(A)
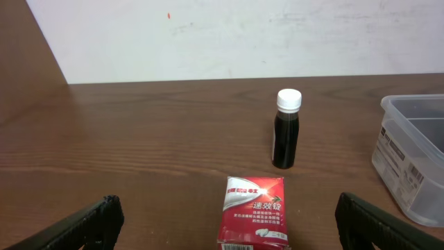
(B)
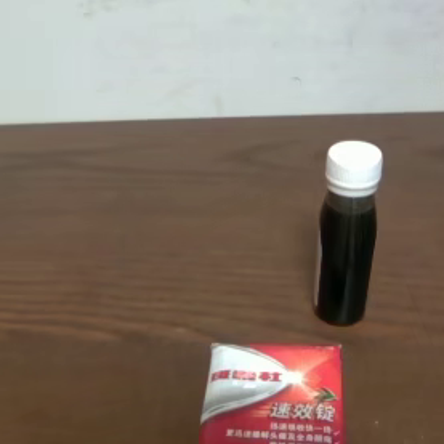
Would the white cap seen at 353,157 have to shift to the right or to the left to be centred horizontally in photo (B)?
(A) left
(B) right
A
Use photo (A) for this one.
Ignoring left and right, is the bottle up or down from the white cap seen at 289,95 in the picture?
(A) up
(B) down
B
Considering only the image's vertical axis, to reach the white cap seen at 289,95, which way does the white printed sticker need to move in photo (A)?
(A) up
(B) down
A
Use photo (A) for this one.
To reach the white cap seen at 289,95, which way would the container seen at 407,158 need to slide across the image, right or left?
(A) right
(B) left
B
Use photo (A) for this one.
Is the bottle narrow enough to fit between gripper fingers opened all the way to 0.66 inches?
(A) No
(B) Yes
A
